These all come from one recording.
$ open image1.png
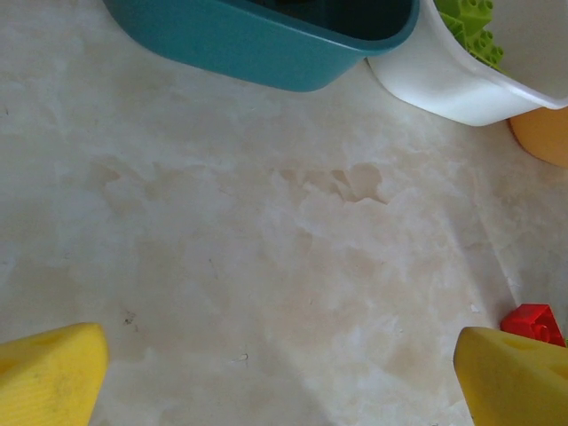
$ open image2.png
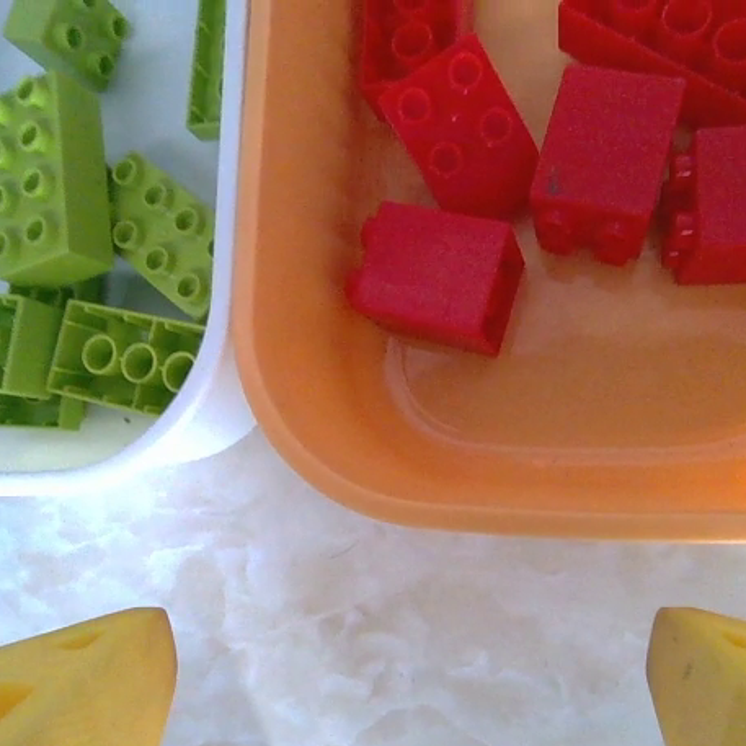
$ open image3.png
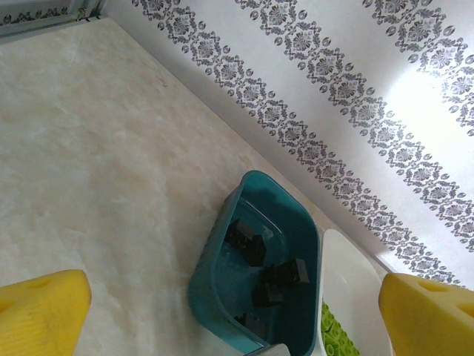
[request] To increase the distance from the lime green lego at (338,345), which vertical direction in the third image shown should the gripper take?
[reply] up
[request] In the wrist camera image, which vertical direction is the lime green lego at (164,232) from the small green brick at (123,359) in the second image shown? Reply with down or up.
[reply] up
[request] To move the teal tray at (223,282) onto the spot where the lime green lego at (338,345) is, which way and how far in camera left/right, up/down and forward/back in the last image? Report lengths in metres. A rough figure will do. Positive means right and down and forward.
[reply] (+0.17, +0.11, +0.04)
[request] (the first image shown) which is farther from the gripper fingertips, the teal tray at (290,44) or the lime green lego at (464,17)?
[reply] lime green lego
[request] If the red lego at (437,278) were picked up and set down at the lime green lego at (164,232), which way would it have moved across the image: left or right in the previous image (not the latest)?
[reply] left
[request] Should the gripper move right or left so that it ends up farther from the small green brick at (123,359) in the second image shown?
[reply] right
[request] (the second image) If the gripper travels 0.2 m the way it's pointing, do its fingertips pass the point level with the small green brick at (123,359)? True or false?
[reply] true
